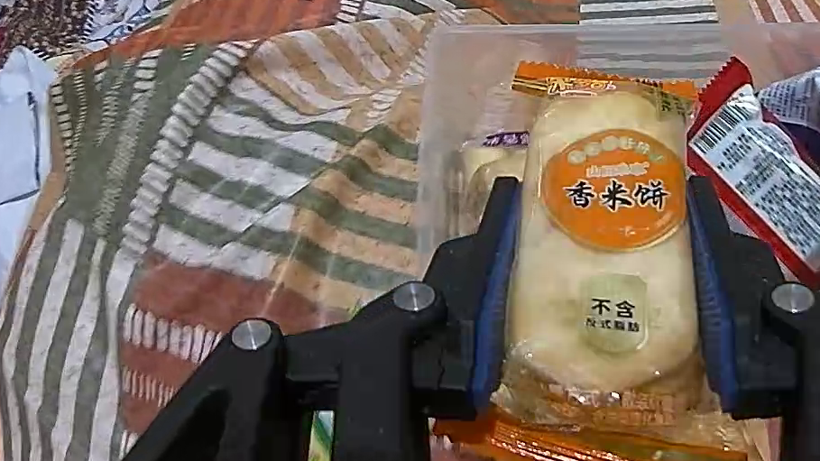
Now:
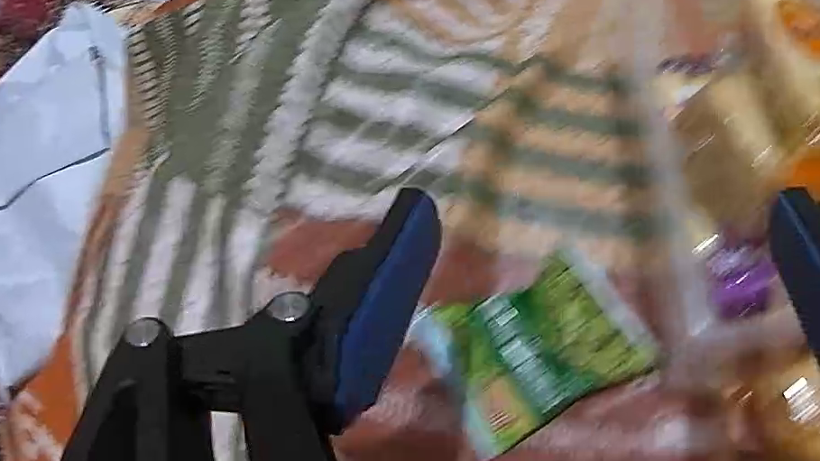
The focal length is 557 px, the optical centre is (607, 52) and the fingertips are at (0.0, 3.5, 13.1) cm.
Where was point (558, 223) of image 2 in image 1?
[378, 282]
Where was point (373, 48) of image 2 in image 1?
[236, 113]
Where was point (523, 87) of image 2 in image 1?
[359, 156]
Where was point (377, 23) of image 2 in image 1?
[242, 90]
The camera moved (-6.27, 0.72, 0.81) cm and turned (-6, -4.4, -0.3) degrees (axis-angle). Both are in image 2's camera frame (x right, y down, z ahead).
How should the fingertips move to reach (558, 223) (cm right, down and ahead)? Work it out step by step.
Same point in image 1: (378, 282)
Lens distortion: too large to triangulate
Depth by eye: about 21.9 cm
Right of the camera: about -2.0 cm
Down from the camera: about 7.0 cm
Offset = (right, down, depth) - fingertips = (-2.0, 7.0, 21.9) - (0.0, 3.5, 13.1) = (-2.0, 3.5, 8.8) cm
Between the fingers? no
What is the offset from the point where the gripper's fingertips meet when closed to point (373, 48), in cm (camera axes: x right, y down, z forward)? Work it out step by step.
Same point in image 1: (236, 113)
Lens distortion: too large to triangulate
Depth by eye: about 24.7 cm
Right of the camera: about -11.1 cm
Down from the camera: about -0.2 cm
Offset = (right, down, depth) - fingertips = (-11.1, -0.2, 24.7) - (0.0, 3.5, 13.1) = (-11.1, -3.7, 11.6) cm
Between the fingers? no
